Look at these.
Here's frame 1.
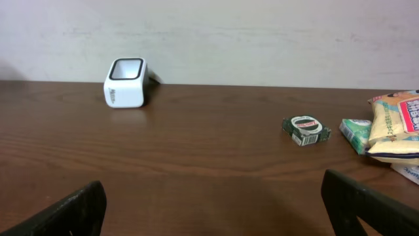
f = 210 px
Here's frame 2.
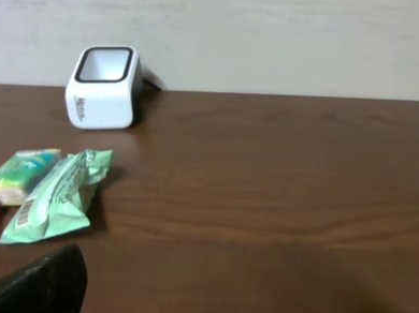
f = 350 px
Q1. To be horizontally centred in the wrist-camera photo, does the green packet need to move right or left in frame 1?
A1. left

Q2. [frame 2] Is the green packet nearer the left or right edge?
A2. left

